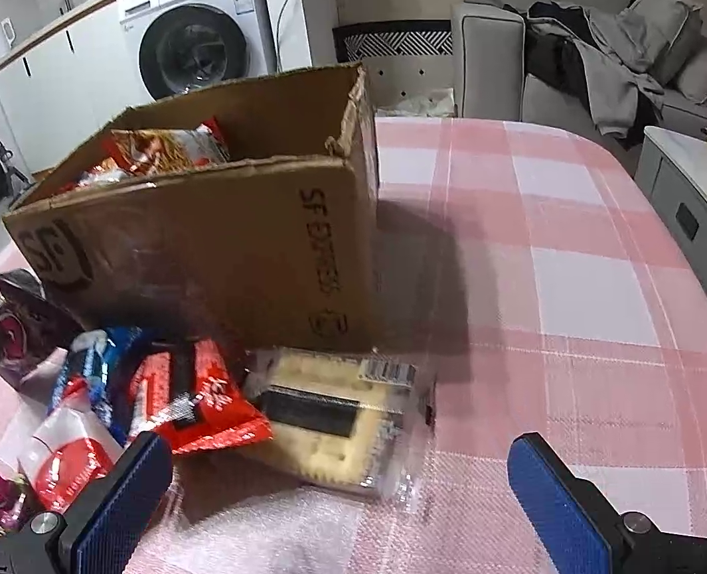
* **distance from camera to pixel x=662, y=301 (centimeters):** 22
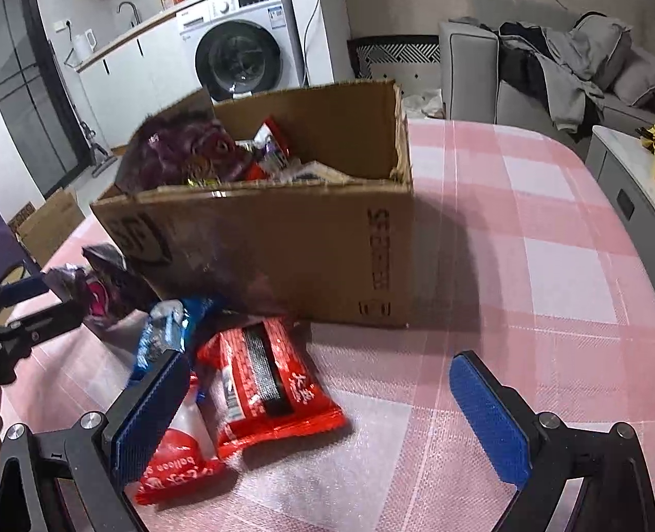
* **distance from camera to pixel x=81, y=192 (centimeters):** 207
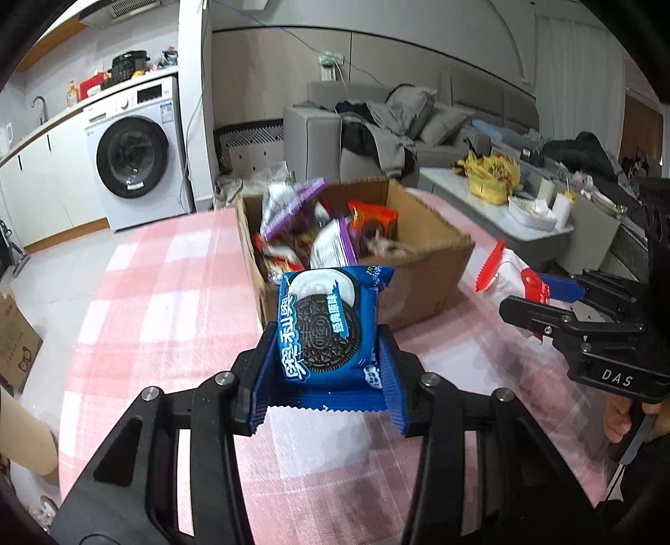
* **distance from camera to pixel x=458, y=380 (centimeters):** 21
